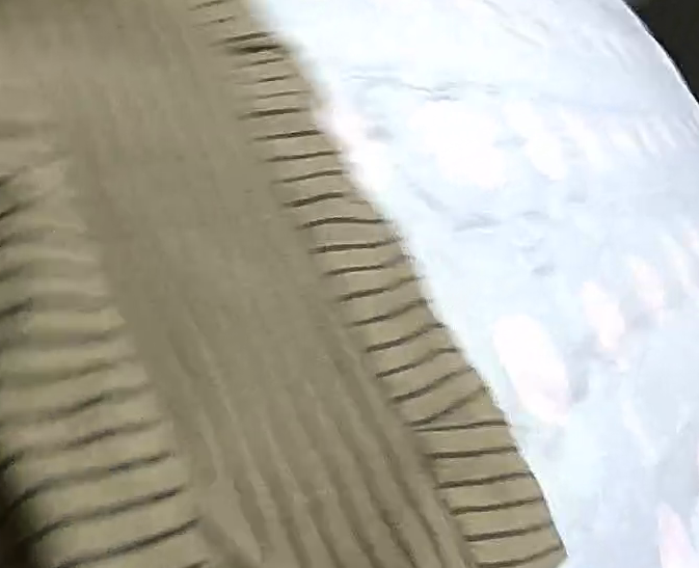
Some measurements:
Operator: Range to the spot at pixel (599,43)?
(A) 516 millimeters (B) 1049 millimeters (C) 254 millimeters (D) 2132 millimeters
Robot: B
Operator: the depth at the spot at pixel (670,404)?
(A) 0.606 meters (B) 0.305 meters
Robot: A
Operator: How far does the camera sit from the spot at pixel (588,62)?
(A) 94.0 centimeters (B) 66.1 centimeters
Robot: A
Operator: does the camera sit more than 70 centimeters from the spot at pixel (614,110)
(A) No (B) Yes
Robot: B
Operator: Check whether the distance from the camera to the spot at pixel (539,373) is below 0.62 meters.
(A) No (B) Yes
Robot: B
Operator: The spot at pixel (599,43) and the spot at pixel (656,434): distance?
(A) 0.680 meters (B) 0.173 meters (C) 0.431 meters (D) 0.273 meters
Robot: A
